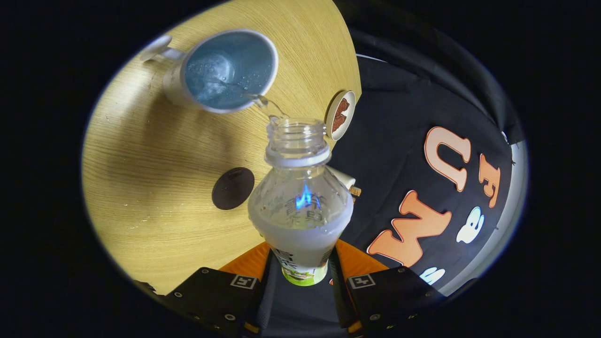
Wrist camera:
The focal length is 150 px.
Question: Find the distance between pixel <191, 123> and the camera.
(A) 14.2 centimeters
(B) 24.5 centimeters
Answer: (A)

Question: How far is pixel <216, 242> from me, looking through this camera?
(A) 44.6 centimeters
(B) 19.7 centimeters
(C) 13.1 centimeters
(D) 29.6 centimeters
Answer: (D)

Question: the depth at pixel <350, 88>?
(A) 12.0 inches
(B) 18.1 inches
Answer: (B)

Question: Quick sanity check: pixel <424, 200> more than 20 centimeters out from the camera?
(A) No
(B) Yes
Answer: (B)

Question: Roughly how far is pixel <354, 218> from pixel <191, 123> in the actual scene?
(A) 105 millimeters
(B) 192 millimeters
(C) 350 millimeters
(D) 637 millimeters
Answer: (D)

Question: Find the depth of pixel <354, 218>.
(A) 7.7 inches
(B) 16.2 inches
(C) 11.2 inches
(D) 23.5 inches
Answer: (D)

